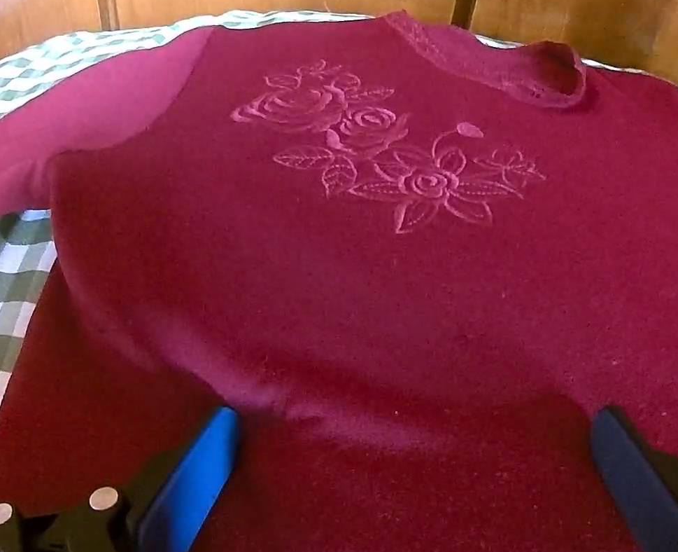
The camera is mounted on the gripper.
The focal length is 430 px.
What's the spatial distance between the surface at (381, 460) and the surface at (570, 412)? Round it.
2 inches

Where in the image can you see an embossed rose motif?
(386, 160)

How far away from the viewer does the surface at (474, 117) sit? Round it.
8 inches

